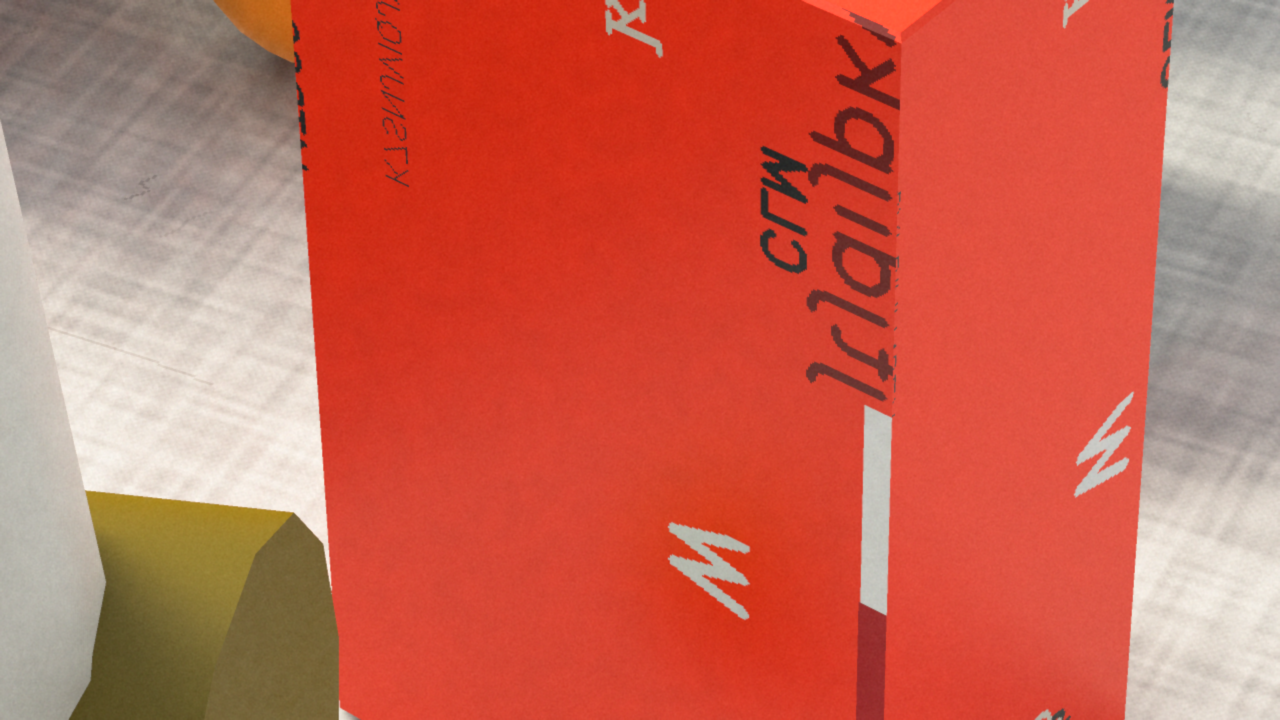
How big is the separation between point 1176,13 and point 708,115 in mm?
284

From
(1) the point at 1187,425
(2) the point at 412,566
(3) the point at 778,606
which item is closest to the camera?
(3) the point at 778,606

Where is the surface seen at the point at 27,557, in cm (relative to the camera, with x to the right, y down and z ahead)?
(-5.3, 1.7, 42.7)

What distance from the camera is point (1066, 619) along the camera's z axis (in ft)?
2.30

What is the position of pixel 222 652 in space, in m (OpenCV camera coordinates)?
(-0.038, 0.027, 0.450)

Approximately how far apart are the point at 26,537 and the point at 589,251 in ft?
0.77

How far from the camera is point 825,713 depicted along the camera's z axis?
0.67m

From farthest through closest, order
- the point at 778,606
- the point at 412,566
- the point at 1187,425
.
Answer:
the point at 1187,425
the point at 412,566
the point at 778,606

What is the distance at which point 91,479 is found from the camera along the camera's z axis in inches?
31.27

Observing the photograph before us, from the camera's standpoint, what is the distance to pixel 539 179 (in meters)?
0.65

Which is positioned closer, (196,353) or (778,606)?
(778,606)

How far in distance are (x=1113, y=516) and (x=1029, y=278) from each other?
6.4cm

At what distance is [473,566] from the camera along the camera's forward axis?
2.325 ft

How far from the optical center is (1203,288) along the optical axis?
0.83 metres

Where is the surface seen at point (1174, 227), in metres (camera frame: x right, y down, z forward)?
(0.092, -0.023, 0.843)

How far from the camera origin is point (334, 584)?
73.4 cm

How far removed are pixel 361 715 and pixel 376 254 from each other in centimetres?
9.4

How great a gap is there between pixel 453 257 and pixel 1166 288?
193 millimetres

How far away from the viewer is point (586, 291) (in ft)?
2.16

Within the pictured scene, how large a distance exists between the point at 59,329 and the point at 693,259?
0.21m

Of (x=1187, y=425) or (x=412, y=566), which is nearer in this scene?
(x=412, y=566)

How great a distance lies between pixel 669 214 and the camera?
2.098 ft
